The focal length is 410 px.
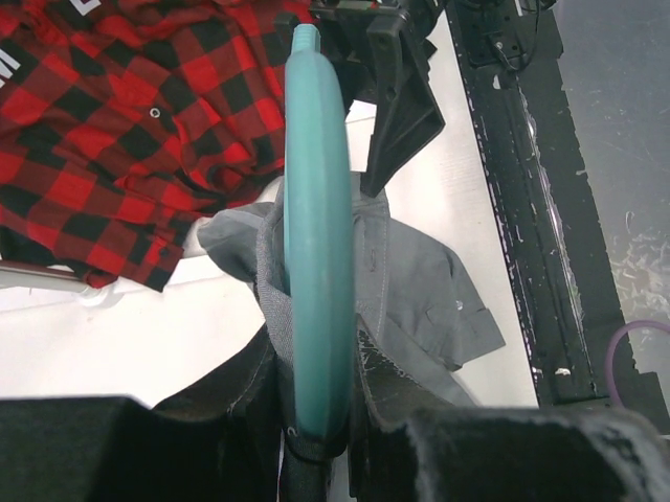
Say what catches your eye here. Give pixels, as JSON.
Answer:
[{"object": "hanger", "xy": [319, 241]}]

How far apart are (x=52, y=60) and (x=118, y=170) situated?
0.462 feet

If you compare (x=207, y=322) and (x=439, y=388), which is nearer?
(x=439, y=388)

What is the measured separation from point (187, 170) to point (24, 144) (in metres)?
0.191

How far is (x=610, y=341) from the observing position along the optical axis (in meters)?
0.452

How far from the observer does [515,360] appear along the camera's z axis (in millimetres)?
467

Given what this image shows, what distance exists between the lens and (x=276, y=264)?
11.3 cm

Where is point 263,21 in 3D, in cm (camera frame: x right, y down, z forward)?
(-9.4, -28.5, 49.2)

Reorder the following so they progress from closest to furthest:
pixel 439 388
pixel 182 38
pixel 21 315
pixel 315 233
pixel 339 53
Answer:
pixel 315 233 → pixel 339 53 → pixel 439 388 → pixel 182 38 → pixel 21 315

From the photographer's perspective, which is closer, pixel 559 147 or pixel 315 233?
pixel 315 233

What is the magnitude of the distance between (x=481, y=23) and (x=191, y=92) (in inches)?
14.69

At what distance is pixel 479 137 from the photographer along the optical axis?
499mm

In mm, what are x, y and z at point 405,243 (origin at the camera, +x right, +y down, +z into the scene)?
(78, -14, 490)

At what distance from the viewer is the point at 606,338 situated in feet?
1.484

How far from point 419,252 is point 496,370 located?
16.3cm

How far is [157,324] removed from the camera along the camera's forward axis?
519 millimetres

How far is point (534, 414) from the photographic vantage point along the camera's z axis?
0.032 meters

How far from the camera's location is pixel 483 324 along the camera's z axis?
473mm
